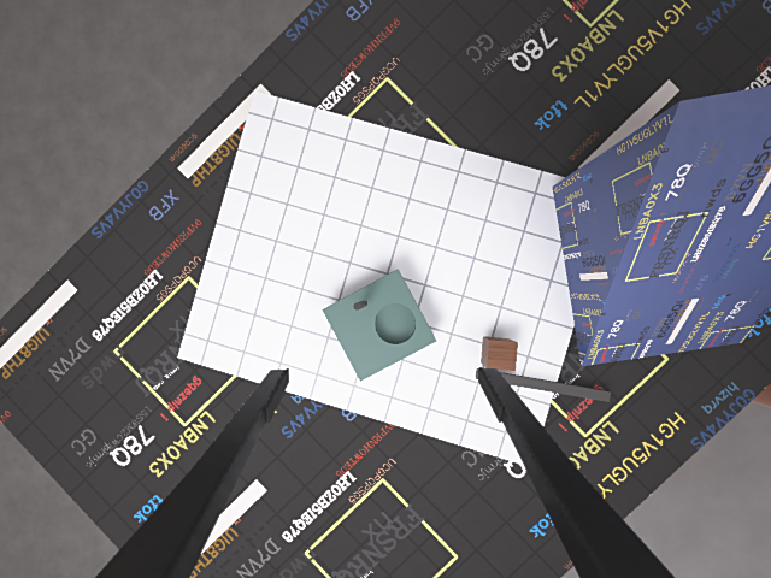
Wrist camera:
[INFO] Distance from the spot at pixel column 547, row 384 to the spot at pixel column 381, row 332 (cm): 15.3
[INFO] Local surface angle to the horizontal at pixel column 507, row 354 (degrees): 0
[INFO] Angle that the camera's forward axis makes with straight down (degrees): 2
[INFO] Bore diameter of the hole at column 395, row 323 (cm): 3.4
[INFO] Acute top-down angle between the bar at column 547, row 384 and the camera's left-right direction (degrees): 9
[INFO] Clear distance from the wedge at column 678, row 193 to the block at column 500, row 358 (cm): 5.8
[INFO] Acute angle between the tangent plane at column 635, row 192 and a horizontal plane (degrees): 90
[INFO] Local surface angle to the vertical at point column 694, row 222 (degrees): 47
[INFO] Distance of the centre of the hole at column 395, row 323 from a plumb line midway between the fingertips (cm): 0.7
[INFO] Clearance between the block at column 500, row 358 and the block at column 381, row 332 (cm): 4.3
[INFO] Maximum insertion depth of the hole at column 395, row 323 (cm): 0.9
